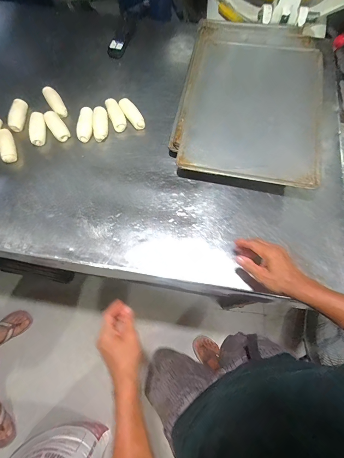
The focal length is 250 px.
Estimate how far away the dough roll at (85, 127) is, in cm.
67.1
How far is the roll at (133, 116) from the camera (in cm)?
69.2
